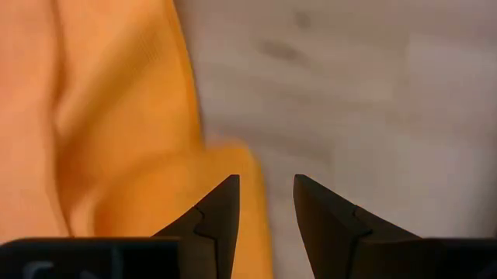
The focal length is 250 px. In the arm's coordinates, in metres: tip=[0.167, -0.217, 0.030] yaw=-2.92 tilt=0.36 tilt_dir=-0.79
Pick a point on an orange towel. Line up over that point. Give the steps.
Orange towel: at (109, 167)
Going straight down, the gripper lands at: (279, 167)
Error right in the image ≈ -0.110 m
Error up in the image ≈ -0.003 m
Image right, in the arm's axes = (cos(yaw), sin(yaw)) = (cos(-2.92), sin(-2.92)) = (-0.976, -0.220)
Image up, in the arm's axes = (-sin(yaw), cos(yaw)) = (0.220, -0.976)
Move = error right · image right + error up · image up = -0.110 · (-0.976, -0.220) + (-0.003) · (0.220, -0.976) = (0.107, 0.027) m
New position = tip + move = (0.167, -0.217) + (0.107, 0.027) = (0.274, -0.190) m
Distance to move = √(0.107² + 0.027²) = 0.110 m
Already lined up (within 0.02 m)? 0.110 ≥ 0.02, so no
